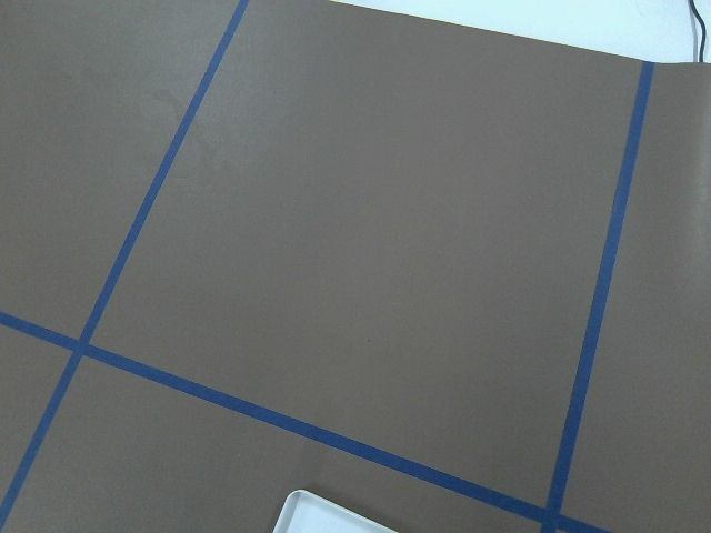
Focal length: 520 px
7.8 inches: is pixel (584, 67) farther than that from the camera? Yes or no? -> yes
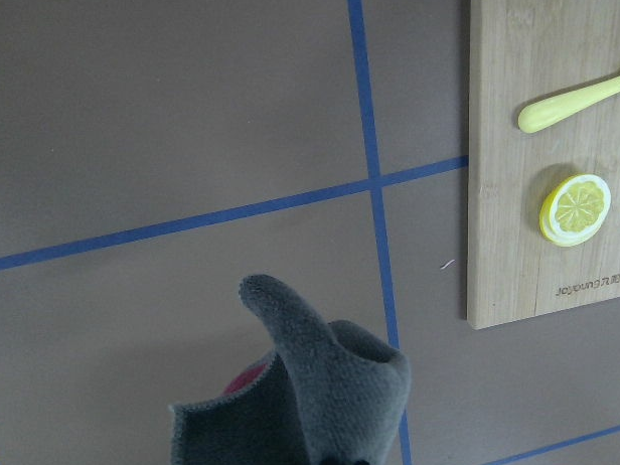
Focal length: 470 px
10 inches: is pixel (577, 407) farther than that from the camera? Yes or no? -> yes
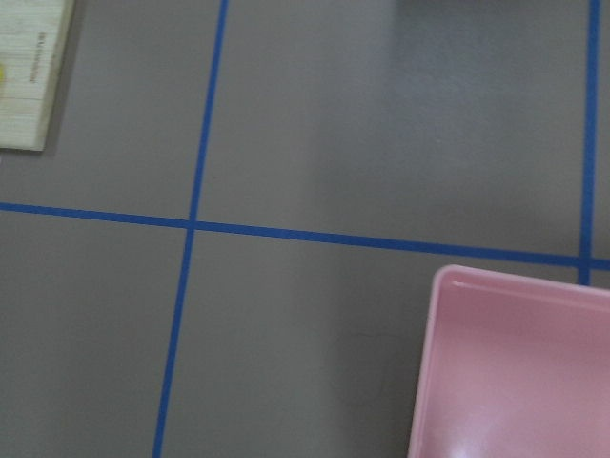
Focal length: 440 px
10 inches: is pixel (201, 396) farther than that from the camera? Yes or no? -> yes
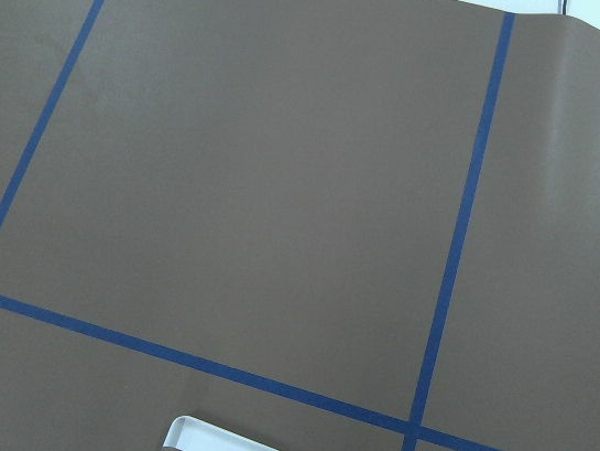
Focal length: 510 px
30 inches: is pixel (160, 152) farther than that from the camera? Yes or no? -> no
